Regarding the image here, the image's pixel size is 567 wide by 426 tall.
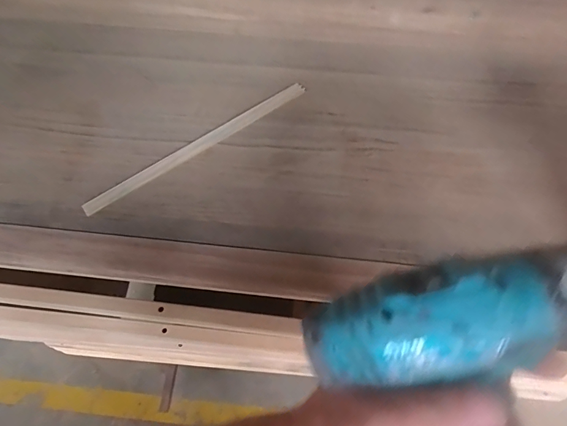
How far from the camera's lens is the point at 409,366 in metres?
0.188

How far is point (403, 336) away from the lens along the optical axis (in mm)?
185

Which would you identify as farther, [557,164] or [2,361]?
[2,361]

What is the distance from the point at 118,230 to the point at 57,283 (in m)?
0.152

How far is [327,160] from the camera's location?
0.490 m

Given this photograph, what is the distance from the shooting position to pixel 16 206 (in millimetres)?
469

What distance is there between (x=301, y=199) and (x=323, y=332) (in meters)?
0.273

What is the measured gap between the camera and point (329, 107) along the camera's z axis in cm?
51.8

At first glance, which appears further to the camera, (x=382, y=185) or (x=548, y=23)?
(x=548, y=23)

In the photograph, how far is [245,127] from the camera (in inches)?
20.16

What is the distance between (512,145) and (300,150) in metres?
0.272

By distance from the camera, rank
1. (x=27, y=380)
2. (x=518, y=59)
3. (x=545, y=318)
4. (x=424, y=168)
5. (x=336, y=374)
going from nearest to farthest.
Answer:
1. (x=545, y=318)
2. (x=336, y=374)
3. (x=424, y=168)
4. (x=518, y=59)
5. (x=27, y=380)

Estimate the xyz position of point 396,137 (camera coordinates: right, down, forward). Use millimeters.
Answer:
(148, -98, 505)

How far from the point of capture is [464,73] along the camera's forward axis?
535 mm

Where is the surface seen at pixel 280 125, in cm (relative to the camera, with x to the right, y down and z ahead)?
(-0.4, -11.5, 50.8)

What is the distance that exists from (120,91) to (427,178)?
445 millimetres

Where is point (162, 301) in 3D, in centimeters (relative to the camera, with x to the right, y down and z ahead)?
(-16.0, 11.7, 51.0)

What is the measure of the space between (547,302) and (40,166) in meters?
0.545

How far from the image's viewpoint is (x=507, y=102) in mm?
518

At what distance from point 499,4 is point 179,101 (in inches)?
17.95

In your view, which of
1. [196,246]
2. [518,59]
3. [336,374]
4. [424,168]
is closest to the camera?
[336,374]

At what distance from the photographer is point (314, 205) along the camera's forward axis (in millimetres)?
460

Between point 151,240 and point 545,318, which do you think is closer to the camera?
point 545,318
